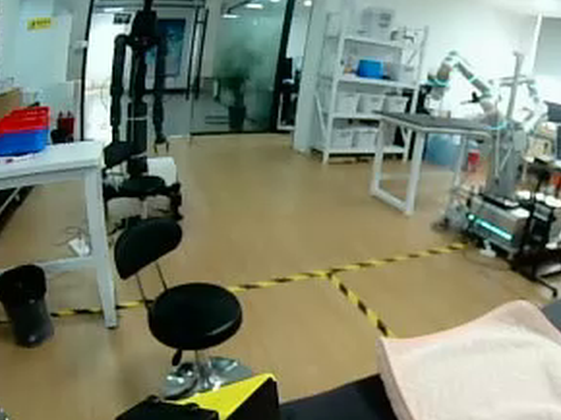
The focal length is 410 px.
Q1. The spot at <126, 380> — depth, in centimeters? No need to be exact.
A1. 134 centimeters.

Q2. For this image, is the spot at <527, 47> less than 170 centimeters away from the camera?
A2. No.

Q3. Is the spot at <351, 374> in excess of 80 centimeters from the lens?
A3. Yes.

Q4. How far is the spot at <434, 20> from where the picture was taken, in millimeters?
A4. 3825 millimeters.

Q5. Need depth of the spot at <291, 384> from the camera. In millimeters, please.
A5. 1375 millimeters.

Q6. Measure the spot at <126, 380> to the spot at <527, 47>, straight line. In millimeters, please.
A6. 5166 millimeters.

